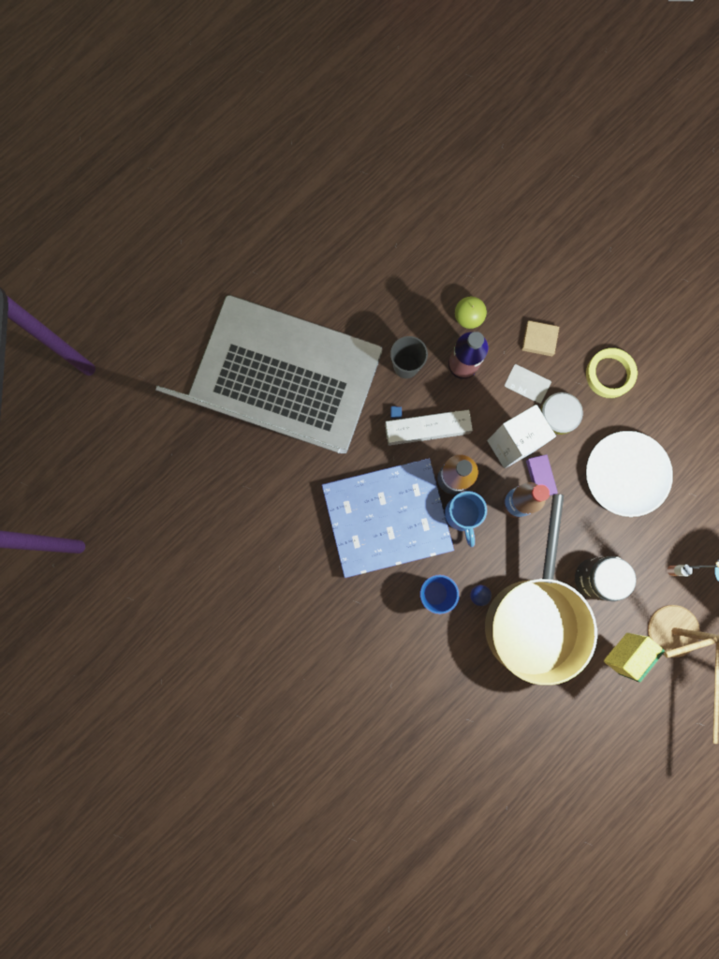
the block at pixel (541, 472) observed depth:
1.63 meters
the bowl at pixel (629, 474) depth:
1.66 meters
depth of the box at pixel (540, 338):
1.67 meters
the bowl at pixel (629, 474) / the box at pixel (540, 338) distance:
0.34 meters
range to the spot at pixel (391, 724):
1.60 meters
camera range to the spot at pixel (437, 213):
1.73 meters
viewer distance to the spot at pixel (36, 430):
1.67 meters
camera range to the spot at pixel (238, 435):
1.67 meters
